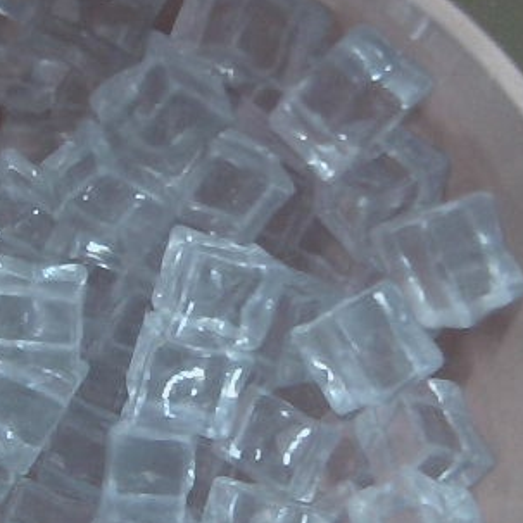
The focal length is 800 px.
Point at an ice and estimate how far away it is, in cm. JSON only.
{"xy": [444, 252], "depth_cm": 17.2}
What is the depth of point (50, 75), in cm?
19.1
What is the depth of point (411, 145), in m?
0.180
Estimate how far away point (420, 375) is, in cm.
18.2
